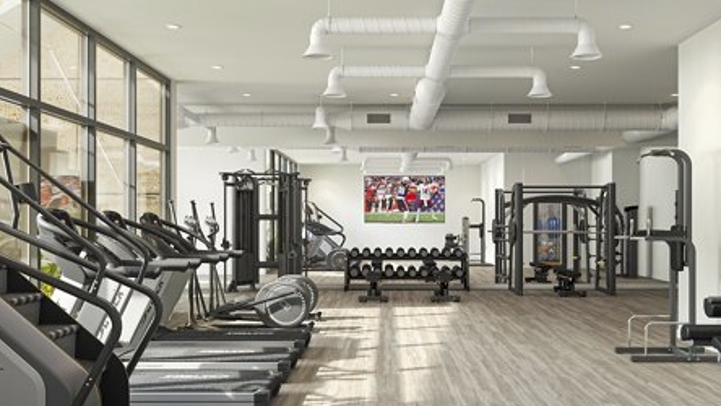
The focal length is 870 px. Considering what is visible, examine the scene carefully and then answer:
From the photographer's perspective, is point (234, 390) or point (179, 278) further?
point (179, 278)

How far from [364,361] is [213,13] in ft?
10.5

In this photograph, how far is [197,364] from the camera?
5.65m

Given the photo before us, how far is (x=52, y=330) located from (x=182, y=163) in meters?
12.0

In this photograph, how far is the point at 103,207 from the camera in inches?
333

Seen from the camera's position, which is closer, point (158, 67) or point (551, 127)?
point (158, 67)

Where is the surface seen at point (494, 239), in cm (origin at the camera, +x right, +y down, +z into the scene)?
(218, 59, 1413)

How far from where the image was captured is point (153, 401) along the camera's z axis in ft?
15.2

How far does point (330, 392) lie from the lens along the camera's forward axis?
207 inches

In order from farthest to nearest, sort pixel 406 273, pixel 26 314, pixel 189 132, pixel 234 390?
1. pixel 189 132
2. pixel 406 273
3. pixel 234 390
4. pixel 26 314

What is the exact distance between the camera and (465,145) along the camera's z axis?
13.1m

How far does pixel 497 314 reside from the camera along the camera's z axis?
9.54m

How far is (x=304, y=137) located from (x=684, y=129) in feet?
22.3

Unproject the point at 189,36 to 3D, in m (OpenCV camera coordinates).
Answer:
(-1.61, -1.57, 8.31)

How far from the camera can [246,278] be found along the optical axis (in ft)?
39.2

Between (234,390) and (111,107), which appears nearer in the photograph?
(234,390)

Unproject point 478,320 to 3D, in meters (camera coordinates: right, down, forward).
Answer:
(1.21, 1.21, 8.94)

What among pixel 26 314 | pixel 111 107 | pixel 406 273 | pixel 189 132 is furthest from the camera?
pixel 189 132

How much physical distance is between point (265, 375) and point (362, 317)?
405cm

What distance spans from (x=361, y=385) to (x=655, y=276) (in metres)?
10.4

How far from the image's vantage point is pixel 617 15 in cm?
735

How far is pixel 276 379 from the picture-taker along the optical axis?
5.20m

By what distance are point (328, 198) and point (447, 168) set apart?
3.35m
